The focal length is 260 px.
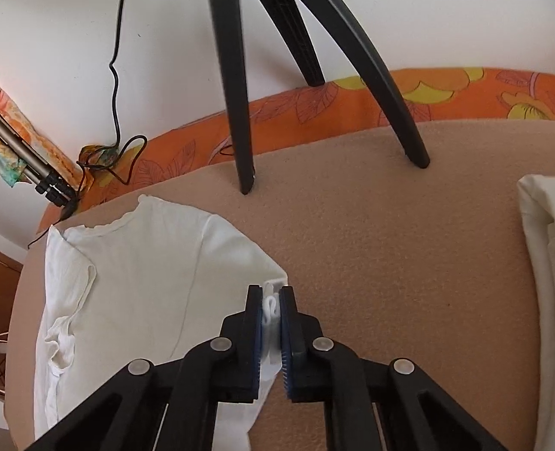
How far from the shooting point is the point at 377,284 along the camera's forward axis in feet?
0.40

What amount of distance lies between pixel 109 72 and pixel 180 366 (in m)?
0.28

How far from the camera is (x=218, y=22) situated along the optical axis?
0.09 metres

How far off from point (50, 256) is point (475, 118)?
17.60 inches

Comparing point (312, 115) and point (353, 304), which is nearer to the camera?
point (353, 304)

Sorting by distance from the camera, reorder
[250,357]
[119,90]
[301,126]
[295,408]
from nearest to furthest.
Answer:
[250,357] → [295,408] → [301,126] → [119,90]

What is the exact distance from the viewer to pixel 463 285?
102 millimetres

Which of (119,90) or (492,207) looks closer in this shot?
(492,207)

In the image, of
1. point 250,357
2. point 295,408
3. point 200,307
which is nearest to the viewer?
point 250,357

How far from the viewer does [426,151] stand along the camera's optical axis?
14.3cm

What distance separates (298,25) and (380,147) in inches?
3.78

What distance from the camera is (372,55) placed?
0.10m

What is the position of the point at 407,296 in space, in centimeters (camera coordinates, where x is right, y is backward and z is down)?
(6.1, -11.2, 3.3)

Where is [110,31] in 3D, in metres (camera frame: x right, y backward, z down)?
(-0.153, -0.158, -0.180)

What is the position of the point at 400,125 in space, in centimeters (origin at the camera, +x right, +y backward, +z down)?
(6.5, -12.2, -5.3)

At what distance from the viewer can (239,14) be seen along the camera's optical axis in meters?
0.09

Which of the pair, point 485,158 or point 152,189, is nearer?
point 485,158

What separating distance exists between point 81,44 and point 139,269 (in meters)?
0.23

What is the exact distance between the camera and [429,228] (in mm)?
122

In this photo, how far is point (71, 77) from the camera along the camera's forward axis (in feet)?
0.64

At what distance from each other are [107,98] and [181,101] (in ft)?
0.31

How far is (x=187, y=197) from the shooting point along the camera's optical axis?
0.677 ft

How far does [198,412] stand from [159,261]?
0.15 m
